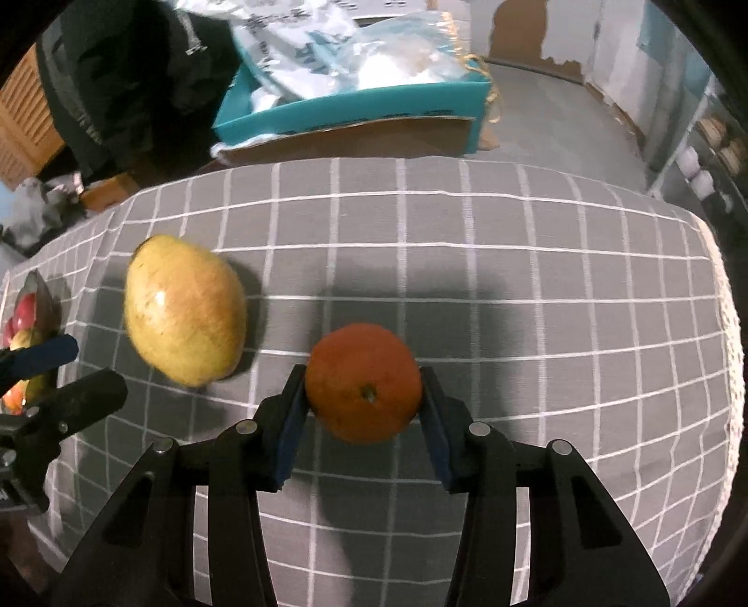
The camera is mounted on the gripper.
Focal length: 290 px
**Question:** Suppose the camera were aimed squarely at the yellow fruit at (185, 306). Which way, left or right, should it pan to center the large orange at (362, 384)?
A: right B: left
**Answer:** A

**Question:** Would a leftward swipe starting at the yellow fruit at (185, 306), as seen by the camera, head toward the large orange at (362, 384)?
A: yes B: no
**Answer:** B

